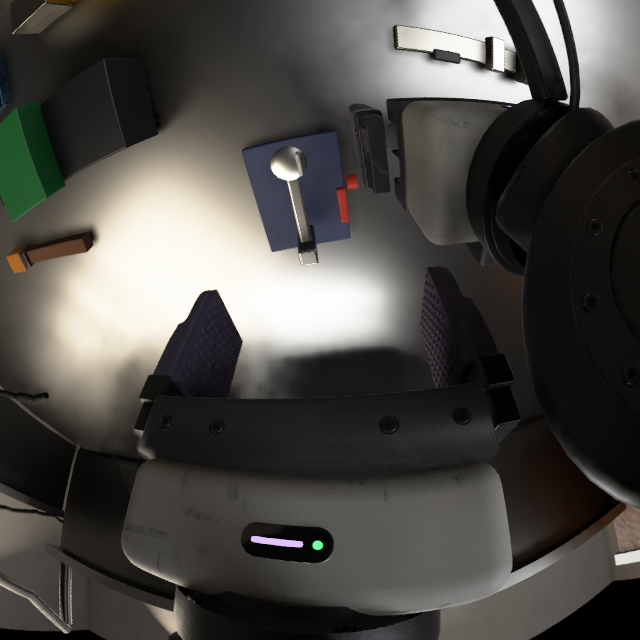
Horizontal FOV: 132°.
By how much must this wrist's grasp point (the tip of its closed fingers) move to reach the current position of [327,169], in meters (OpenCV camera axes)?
(0.006, -0.138, 0.107)

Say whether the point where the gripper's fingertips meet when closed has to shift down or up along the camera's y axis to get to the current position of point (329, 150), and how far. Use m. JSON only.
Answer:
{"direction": "up", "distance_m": 0.152}

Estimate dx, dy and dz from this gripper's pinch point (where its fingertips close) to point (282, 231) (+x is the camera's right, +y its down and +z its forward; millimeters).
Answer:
(-41, -89, 153)

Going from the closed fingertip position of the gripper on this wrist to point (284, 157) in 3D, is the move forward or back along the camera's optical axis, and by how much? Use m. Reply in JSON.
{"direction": "forward", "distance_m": 0.051}

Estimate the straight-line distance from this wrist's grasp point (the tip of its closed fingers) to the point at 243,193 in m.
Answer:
0.195

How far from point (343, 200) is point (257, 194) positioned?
0.088 m

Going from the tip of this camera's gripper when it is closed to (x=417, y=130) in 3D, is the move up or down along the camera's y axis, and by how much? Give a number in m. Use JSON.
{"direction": "up", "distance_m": 0.056}

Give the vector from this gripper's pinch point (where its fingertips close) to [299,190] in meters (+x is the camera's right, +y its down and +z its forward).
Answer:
(-0.018, -0.098, 0.075)

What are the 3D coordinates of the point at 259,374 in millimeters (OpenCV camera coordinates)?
(-109, 99, 489)

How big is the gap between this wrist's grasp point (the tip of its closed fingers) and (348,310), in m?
0.260

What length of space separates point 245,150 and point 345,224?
12.9 cm

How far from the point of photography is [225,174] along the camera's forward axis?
241mm

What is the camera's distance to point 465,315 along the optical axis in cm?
8.7

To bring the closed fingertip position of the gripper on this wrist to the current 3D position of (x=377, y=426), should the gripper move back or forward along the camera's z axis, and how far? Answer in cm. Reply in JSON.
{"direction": "back", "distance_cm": 7.2}

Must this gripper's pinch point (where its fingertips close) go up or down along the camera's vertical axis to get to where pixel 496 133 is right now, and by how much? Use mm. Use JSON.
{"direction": "up", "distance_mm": 49}

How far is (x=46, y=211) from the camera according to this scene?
8.61 inches

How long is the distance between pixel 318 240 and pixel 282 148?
0.416 feet

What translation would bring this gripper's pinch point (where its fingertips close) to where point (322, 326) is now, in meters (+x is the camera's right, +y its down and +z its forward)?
(0.002, 0.015, 0.277)

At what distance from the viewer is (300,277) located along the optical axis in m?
0.342

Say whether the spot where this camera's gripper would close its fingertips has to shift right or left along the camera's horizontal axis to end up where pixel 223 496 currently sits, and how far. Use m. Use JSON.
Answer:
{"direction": "left", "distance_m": 0.023}
